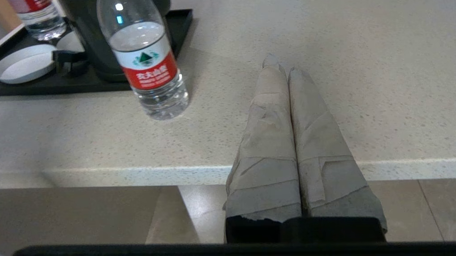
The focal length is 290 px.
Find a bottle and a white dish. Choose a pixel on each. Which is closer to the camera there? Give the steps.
Bottle: pixel (130, 20), depth ~ 29.4 cm
White dish: pixel (26, 64), depth ~ 50.9 cm
Depths: 29.4 < 50.9
Closer to the camera: bottle
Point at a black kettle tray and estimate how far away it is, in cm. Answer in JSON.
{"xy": [52, 84], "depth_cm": 46.3}
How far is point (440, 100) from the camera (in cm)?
37.4
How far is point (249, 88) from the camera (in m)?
0.421
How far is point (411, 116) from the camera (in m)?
0.358
